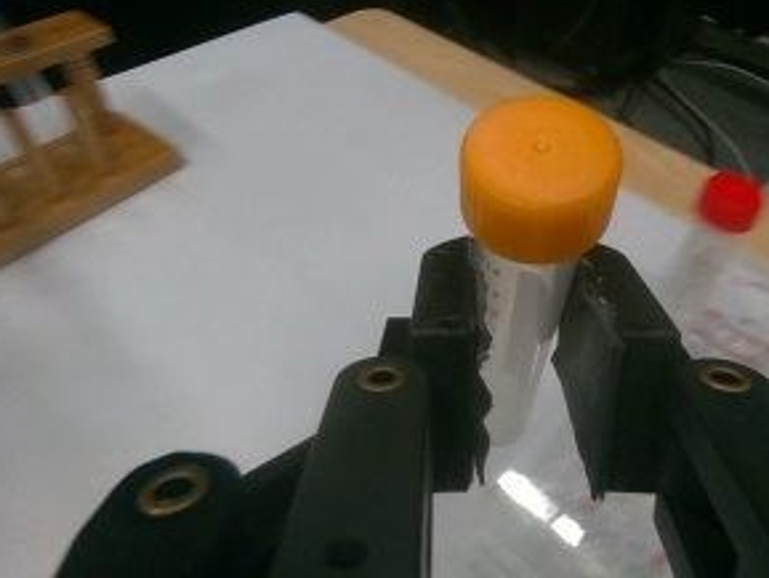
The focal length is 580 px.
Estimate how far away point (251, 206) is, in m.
0.361
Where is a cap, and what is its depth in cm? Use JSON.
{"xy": [538, 158], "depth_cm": 5.9}
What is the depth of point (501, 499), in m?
0.244
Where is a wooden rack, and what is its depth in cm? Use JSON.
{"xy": [6, 206], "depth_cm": 32.5}
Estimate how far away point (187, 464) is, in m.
0.061
